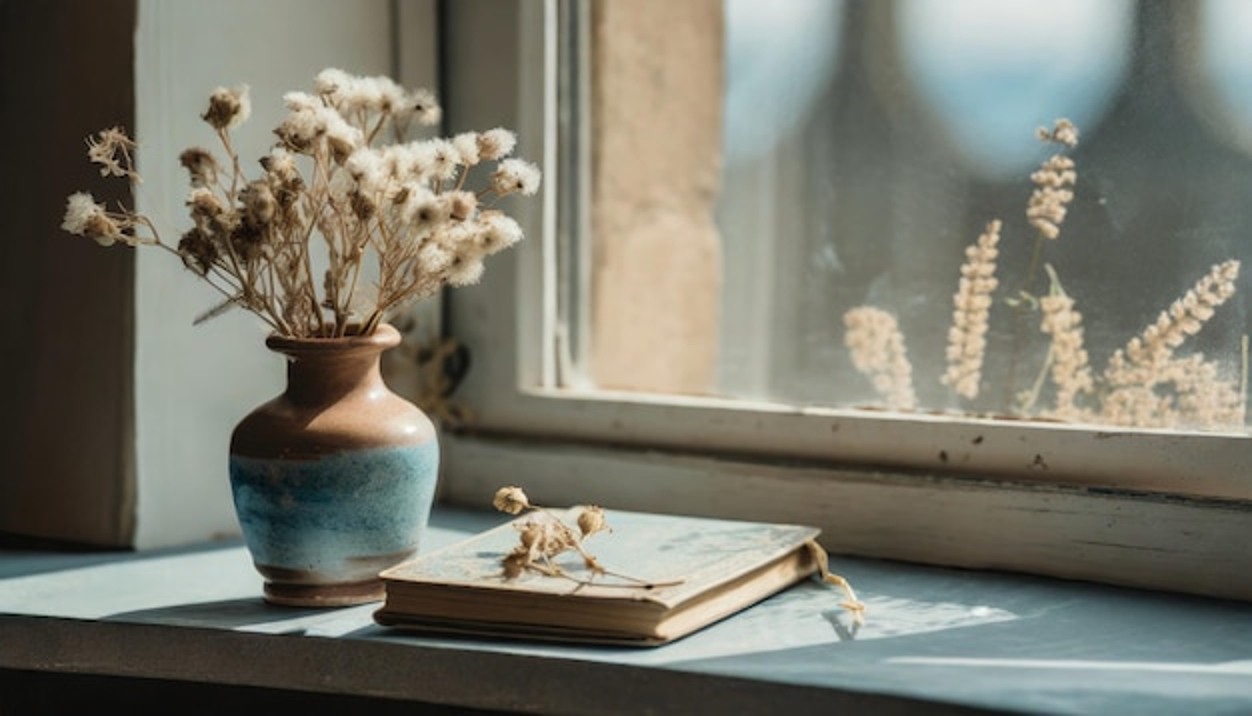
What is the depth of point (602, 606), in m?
1.616
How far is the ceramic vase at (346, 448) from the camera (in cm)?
166.0
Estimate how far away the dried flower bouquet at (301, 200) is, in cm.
165.7
